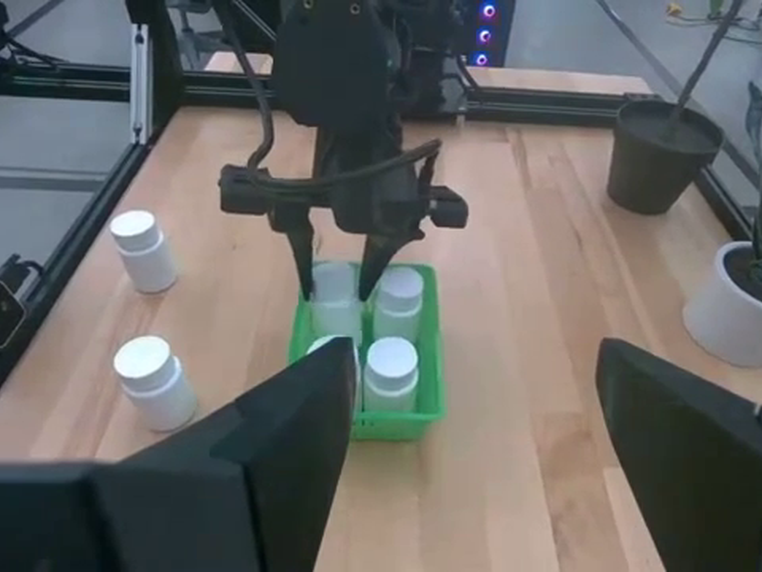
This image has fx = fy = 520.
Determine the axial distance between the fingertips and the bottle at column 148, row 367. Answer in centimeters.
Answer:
Around 21.0 cm forward.
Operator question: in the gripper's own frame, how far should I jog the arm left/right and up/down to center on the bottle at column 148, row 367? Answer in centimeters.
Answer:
The gripper should go 19.9 cm to the left and 12.0 cm down.
